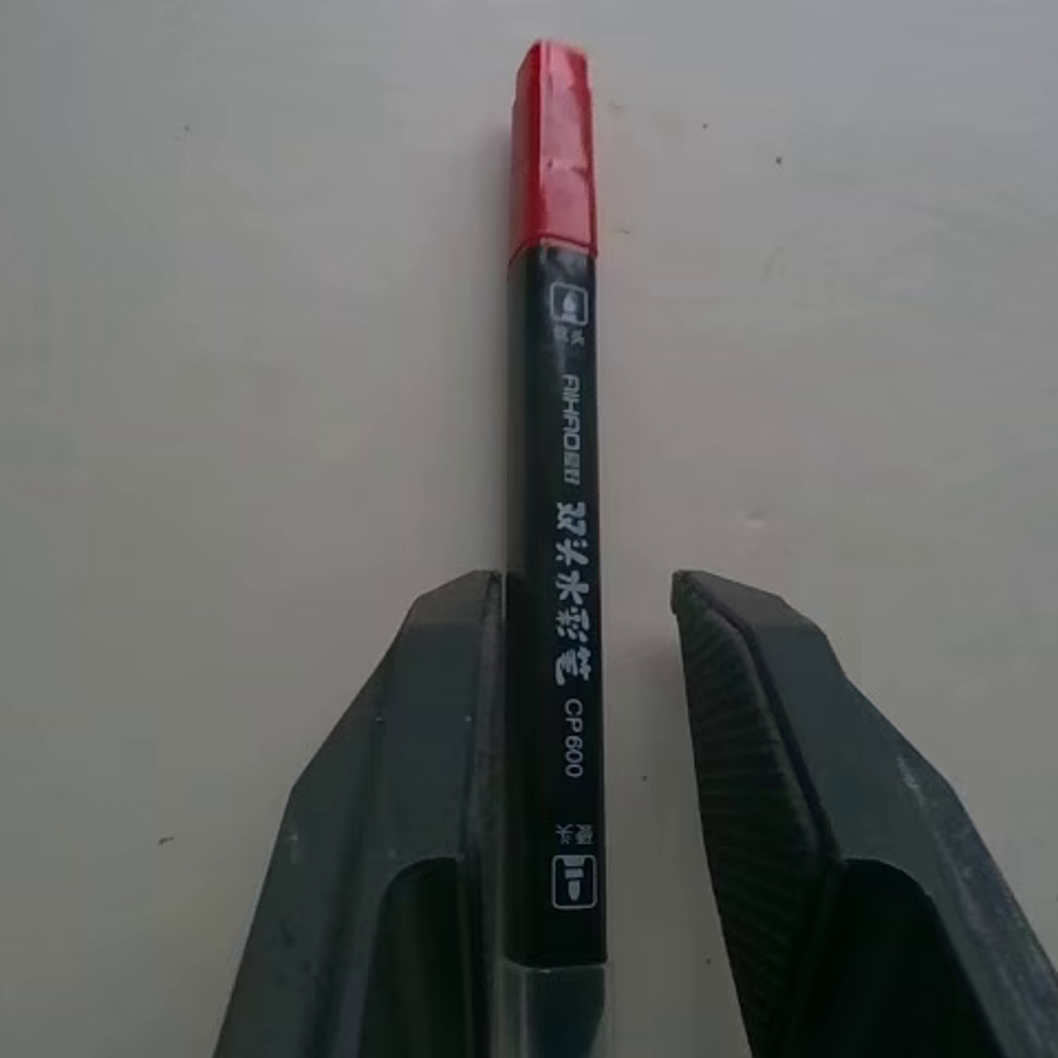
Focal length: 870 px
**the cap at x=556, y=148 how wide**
roughly 1.0 cm

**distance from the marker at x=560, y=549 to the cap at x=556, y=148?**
That's roughly 5.3 cm.

